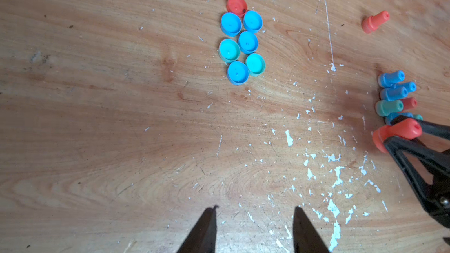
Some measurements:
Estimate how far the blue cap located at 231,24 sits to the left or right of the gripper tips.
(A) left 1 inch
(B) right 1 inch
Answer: (A) left 1 inch
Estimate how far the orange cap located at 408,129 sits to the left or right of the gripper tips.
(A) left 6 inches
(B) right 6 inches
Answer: (B) right 6 inches
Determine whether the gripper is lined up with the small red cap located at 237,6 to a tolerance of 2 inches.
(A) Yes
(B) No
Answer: (B) No
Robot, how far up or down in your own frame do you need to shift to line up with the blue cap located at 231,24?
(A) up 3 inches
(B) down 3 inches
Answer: (A) up 3 inches
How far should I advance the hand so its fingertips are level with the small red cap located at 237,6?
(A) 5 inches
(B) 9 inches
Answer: (B) 9 inches
